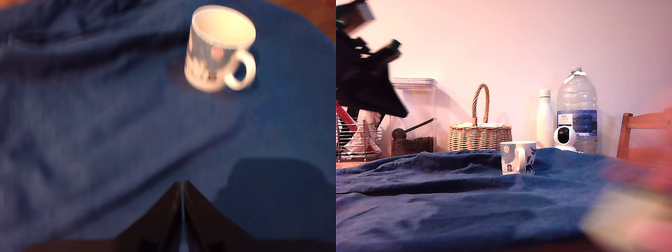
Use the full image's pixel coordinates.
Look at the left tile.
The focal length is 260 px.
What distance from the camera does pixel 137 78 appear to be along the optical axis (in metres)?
0.35

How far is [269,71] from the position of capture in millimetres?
400

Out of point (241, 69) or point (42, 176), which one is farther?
point (241, 69)

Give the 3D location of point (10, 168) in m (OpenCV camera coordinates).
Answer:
(-0.150, 0.040, 0.247)

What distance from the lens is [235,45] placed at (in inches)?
11.93

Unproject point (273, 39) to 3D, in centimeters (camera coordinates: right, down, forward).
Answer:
(17.9, -14.8, 44.3)

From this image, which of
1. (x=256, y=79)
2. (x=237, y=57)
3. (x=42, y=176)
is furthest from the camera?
(x=256, y=79)

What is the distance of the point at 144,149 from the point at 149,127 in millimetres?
32

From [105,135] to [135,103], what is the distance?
0.194 feet

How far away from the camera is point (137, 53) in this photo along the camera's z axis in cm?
35.7

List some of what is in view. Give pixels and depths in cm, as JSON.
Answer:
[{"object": "wooden tabletop", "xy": [307, 10], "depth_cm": 55.8}]

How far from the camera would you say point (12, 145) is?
0.26m

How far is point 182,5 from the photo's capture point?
393 millimetres

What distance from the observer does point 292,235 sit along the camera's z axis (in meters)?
0.26

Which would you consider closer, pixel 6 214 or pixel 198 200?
pixel 198 200

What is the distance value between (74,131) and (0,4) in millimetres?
263

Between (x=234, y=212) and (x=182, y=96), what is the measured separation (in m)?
0.16

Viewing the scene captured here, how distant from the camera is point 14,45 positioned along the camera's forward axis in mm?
280
